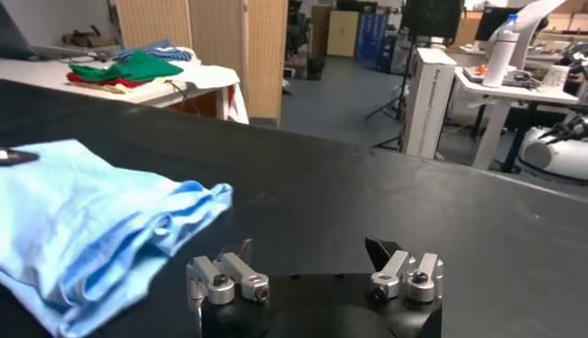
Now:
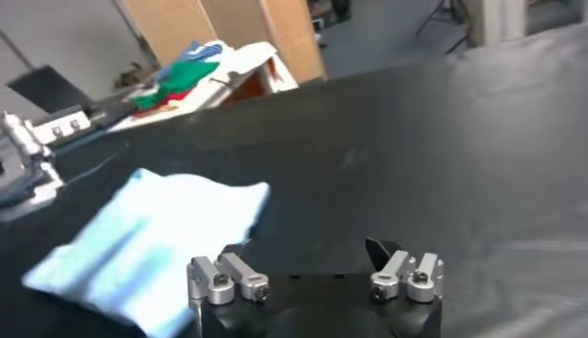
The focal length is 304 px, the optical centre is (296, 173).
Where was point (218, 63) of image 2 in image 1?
[181, 70]
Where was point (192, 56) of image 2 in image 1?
[158, 52]
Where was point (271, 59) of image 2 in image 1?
[232, 86]
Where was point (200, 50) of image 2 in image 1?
[169, 50]
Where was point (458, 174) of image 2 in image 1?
[330, 238]
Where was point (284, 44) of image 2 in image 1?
[251, 77]
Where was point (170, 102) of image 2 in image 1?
[117, 85]
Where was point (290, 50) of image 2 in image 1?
[255, 85]
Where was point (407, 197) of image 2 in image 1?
[287, 244]
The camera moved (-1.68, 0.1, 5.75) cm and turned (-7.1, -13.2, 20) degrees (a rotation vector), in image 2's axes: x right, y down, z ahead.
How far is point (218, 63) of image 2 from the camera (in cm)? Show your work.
Match in image 1: (181, 70)
Lens distortion: small
With the camera's turn undone = (181, 70) rotated by (7.1, 13.2, -20) degrees = (218, 69)
Parallax in y = 69 - 63 = 6 px, too small to triangulate
Depth by eye ~ 107.5 cm
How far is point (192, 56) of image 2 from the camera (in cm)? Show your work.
Match in image 1: (158, 52)
Lens distortion: small
With the camera's turn undone = (158, 52) rotated by (7.1, 13.2, -20) degrees = (193, 61)
Parallax in y = 61 - 56 = 5 px, too small to triangulate
Depth by eye ~ 117.9 cm
